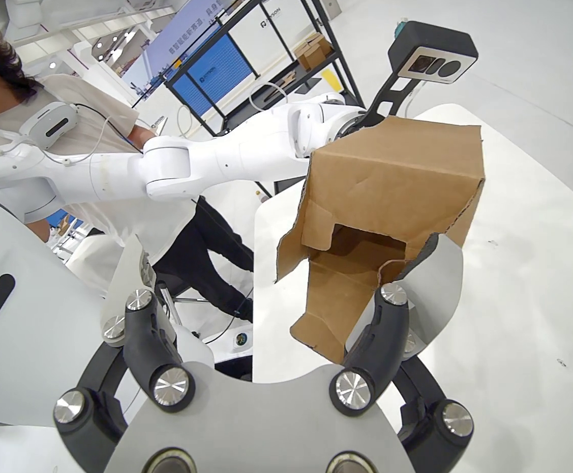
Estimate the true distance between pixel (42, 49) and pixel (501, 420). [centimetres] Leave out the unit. 553.2
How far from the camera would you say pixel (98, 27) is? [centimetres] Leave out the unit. 377.0
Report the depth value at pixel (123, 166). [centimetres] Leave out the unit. 42.2
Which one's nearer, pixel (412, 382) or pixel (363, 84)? pixel (412, 382)
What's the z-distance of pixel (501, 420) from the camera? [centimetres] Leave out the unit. 28.1
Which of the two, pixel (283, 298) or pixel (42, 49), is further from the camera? pixel (42, 49)
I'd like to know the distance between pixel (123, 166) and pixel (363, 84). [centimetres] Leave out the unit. 221.4
